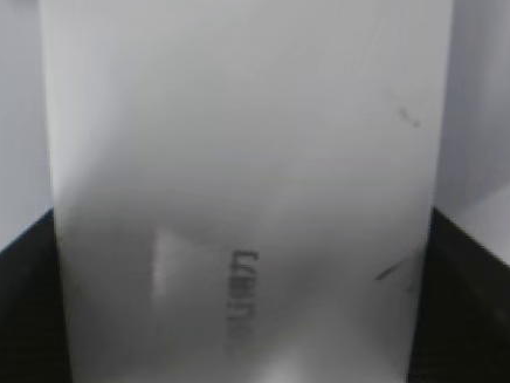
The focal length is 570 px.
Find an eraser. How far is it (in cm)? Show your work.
Position in the image: (247, 154)
Opposite edges: (49, 148), (439, 148)
Span in the image = 439 - 49 = 390 px
Actual span ~ 6.0 cm
Depth = focal length * actual span / span in the image = 570 * 6.0 / 390 = 8.8 cm
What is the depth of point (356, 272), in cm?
9.0
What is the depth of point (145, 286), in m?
0.093
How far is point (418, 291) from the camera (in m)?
0.096
